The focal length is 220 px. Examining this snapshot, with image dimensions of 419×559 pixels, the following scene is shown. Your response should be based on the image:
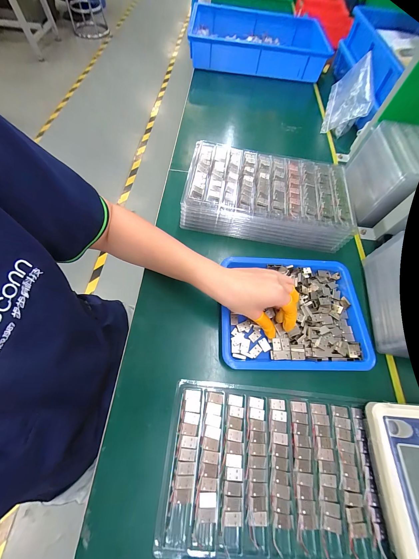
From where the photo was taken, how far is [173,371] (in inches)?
12.01

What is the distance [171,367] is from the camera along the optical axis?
30.7 cm

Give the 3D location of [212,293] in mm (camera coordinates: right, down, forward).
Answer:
(4, 18, 283)

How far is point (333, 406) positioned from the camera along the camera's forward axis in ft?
0.971

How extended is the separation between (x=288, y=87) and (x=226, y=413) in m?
0.943

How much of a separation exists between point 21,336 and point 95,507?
0.695 ft

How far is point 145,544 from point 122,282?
115.3 centimetres

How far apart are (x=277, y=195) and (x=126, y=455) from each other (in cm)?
43.8

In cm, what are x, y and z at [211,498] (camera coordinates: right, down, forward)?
(0.2, 24.4, 24.5)

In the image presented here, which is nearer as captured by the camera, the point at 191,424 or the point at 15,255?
the point at 15,255

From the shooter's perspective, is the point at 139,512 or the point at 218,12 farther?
the point at 218,12

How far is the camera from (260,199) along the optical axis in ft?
1.245

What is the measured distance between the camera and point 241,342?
1.062ft

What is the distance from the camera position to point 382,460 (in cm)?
25.5

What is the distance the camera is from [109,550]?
22.8 centimetres

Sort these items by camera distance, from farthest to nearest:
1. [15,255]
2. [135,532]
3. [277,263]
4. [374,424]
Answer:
1. [277,263]
2. [374,424]
3. [135,532]
4. [15,255]

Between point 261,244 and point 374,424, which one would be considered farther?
point 261,244

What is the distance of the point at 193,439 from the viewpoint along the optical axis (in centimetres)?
26.6

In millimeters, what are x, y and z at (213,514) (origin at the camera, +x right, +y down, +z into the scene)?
(4, 257, 240)

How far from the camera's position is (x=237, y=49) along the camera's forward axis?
0.654 m

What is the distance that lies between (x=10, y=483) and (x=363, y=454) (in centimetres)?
37.7

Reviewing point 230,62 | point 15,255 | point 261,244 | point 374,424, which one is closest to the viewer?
point 15,255

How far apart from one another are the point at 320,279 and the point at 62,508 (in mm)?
1176
